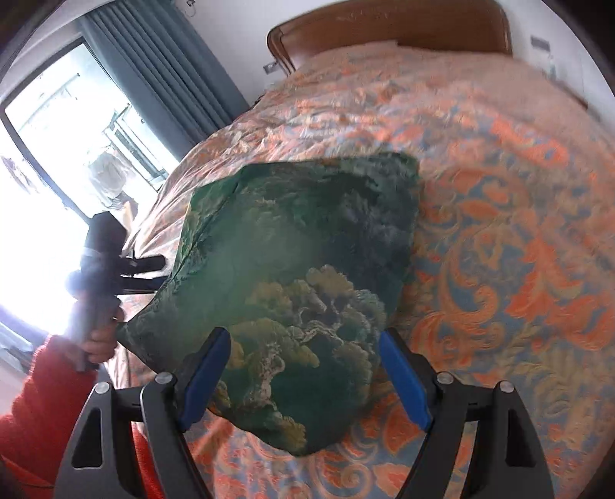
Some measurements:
Q: Please report the distance between the lens and the bedspread near (499, 250).
A: approximately 178 mm
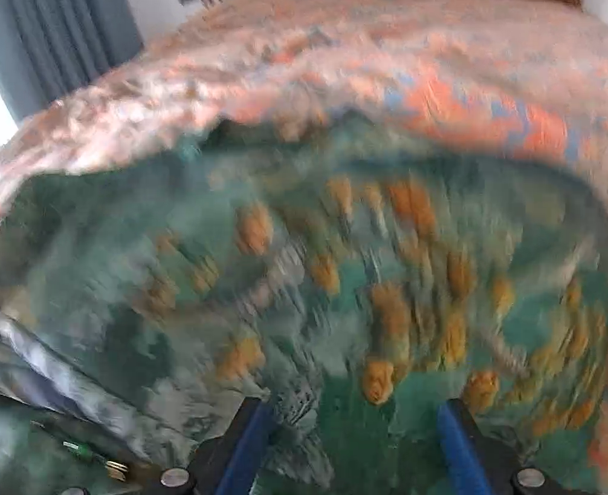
Q: Please report the distance between the lens and point (297, 15).
A: approximately 1069 mm
